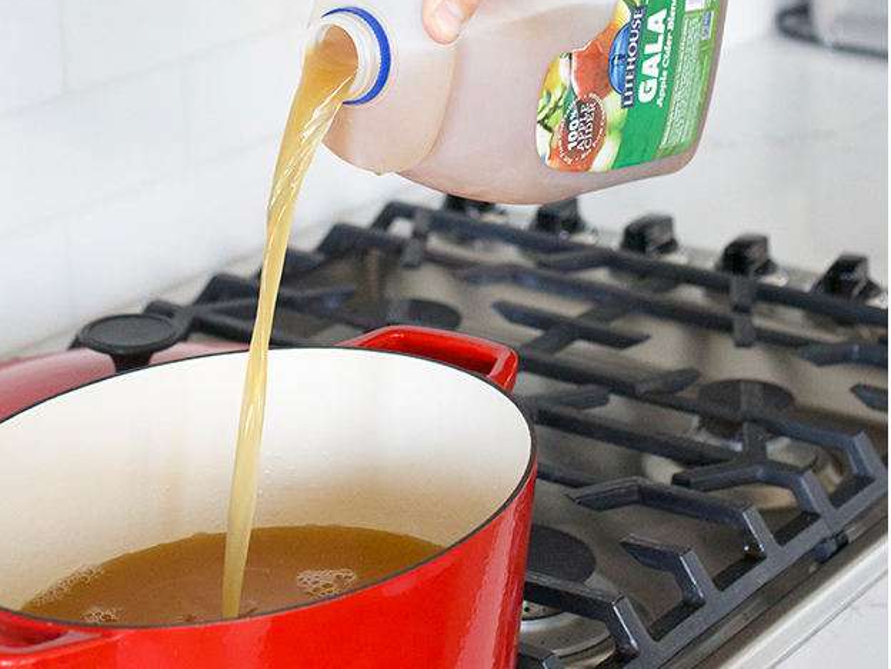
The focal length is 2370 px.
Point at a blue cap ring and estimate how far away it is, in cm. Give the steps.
Position in the image: (381, 53)
Edge pixels: (361, 9), (376, 95)
Size in the image = sqrt((376 - 361)**2 + (95 - 9)**2) = 87 px
Actual size ~ 3.9 cm
Depth = focal length * actual size / size in the image = 2370 * 3.9 / 87 = 106.2 cm
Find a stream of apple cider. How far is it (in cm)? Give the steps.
Position in the image: (282, 205)
Edge pixels: (222, 612), (333, 29)
Size in the image = sqrt((333 - 222)**2 + (612 - 29)**2) = 593 px
Actual size ~ 26.9 cm
Depth = focal length * actual size / size in the image = 2370 * 26.9 / 593 = 107.5 cm
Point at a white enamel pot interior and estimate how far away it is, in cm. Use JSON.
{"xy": [186, 463], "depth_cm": 115.5}
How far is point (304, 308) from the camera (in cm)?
148.4
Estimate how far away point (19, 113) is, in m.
1.427
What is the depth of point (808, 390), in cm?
140.4
